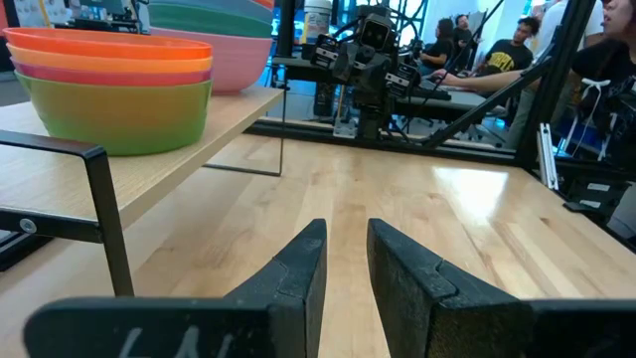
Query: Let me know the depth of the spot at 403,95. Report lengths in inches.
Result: Looks like 22.5 inches.
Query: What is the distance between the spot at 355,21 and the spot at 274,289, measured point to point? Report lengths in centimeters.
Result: 61.7 centimeters
